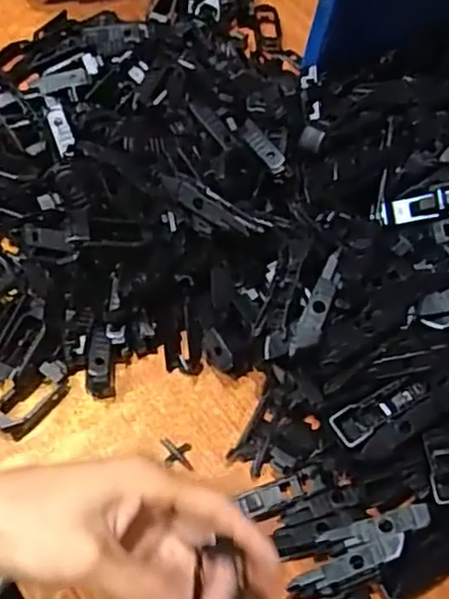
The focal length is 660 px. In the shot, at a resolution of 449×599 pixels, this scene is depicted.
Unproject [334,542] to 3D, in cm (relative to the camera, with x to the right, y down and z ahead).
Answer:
(5.8, 12.9, 34.8)

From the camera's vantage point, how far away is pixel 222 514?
0.931 feet

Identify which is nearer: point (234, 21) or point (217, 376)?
point (217, 376)

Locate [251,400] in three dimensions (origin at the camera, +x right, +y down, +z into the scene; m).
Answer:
(0.017, 0.063, 0.411)

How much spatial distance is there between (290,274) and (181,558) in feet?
0.58

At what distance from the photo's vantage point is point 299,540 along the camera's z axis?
1.159 feet

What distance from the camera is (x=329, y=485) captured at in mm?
372

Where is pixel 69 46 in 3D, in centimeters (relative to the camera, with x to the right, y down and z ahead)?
(-11.4, -18.6, 49.4)

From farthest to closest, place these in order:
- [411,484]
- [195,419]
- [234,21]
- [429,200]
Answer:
[234,21], [429,200], [195,419], [411,484]

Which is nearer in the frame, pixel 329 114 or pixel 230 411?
pixel 230 411

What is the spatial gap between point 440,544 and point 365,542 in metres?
0.04

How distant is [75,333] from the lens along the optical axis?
38.8 centimetres

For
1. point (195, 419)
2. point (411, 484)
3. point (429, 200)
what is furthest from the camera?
point (429, 200)

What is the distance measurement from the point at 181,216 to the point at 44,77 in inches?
6.58

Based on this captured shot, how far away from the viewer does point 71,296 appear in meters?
0.41

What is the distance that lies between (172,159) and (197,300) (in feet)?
0.32

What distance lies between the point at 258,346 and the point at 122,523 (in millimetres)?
143

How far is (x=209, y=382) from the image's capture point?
1.355 feet

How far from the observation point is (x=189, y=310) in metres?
0.40

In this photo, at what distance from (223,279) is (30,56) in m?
0.24

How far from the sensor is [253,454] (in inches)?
15.26

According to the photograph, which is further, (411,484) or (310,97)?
(310,97)

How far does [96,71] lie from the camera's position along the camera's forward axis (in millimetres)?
485
